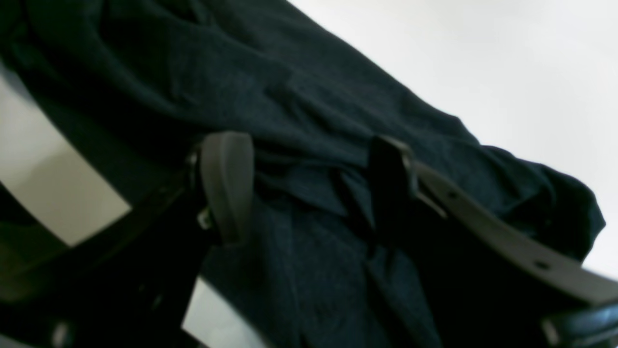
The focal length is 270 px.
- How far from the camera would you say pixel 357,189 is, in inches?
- About 6 in.
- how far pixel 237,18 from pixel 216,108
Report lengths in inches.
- About 3 in.
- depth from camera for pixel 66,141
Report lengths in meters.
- About 0.16 m.
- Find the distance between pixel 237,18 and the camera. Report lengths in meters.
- About 0.17 m.
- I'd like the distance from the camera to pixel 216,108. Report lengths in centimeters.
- About 15 cm.
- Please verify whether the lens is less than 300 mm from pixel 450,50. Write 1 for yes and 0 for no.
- 1
